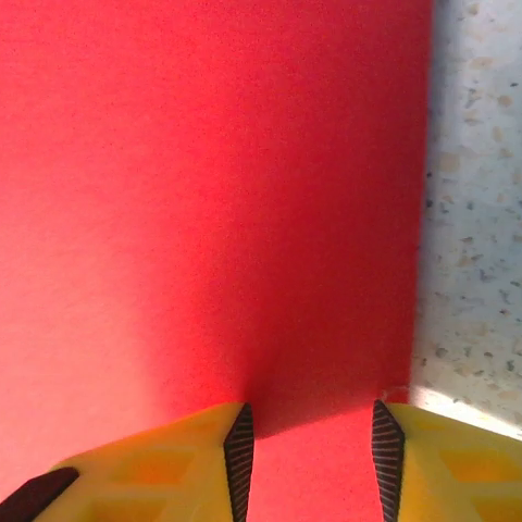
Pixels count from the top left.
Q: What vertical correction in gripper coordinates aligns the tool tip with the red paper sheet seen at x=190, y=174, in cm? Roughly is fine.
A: You'd move 5 cm up.
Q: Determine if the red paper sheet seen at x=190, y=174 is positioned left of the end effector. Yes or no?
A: Yes
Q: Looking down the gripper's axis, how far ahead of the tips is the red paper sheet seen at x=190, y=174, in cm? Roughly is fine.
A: Something like 1 cm.
